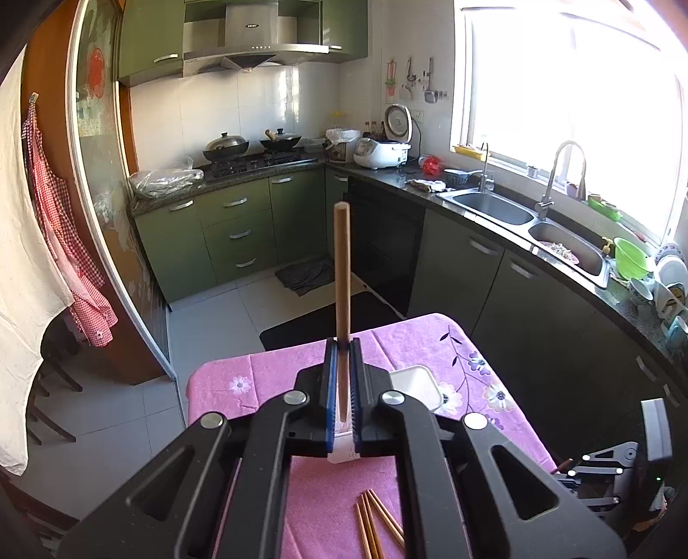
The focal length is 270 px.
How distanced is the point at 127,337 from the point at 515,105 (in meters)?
2.335

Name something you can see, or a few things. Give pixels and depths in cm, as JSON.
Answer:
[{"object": "long light wooden stick", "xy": [342, 267], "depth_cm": 11.0}, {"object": "sink counter", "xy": [494, 207], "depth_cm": 113.2}]

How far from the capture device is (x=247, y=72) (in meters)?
1.345

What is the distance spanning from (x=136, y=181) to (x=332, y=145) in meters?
1.254

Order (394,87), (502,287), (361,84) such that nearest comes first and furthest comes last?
(502,287) < (394,87) < (361,84)

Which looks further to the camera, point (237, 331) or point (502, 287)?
point (237, 331)

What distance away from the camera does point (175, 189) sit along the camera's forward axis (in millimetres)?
1283

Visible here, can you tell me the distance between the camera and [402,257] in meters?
1.307

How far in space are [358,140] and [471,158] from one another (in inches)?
28.31

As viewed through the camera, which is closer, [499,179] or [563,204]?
[563,204]

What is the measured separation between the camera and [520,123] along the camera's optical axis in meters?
1.024

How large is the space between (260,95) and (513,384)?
2410mm

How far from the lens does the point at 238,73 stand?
4.574 feet

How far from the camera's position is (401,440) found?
0.207ft

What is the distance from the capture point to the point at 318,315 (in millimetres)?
1622

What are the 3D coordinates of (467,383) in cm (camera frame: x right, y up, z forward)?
(24.3, -19.7, 44.4)

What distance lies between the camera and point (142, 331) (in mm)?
943

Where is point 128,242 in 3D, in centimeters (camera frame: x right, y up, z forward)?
(-112.2, 20.8, 105.0)
